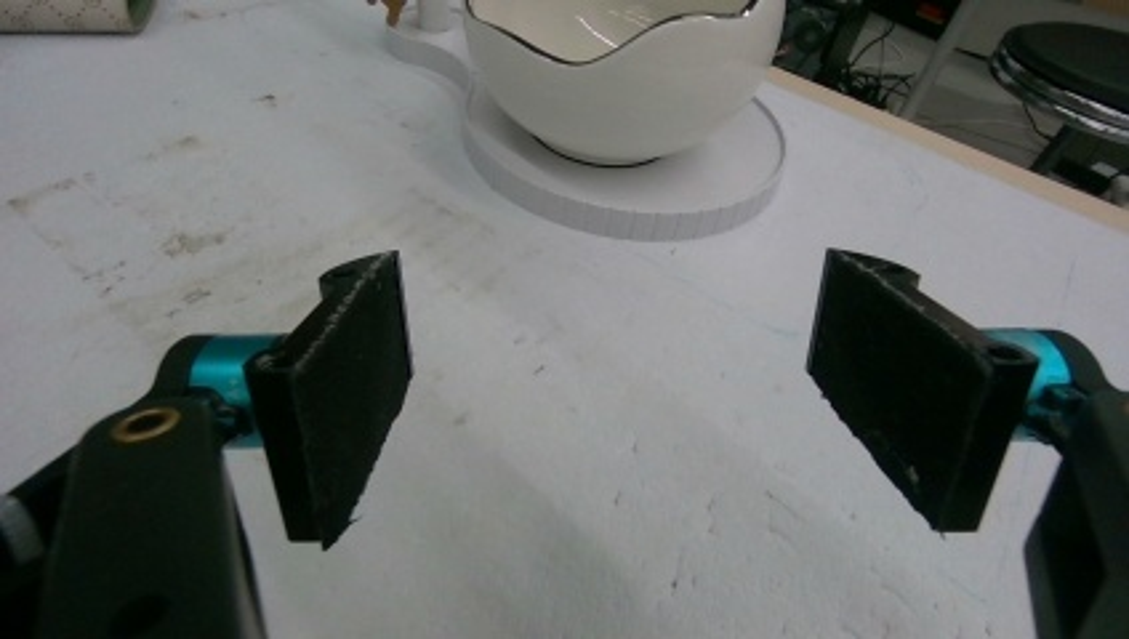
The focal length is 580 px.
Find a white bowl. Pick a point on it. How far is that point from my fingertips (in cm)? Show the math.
Where the fingertips would meet: at (609, 352), depth ≈ 11.2 cm
White bowl: at (621, 75), depth ≈ 20.6 cm
Ahead = object depth - fingertip depth = 20.6 - 11.2 = 9.4 cm
Right of the fingertips ≈ 1.2 cm
Down from the fingertips ≈ -9.3 cm
Distance = √(ahead² + right² + down²) = √(9.4² + 1.2² + (-9.3)²) = 13.3 cm
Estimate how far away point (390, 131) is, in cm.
29.0
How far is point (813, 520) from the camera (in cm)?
17.3
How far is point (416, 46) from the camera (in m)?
0.336
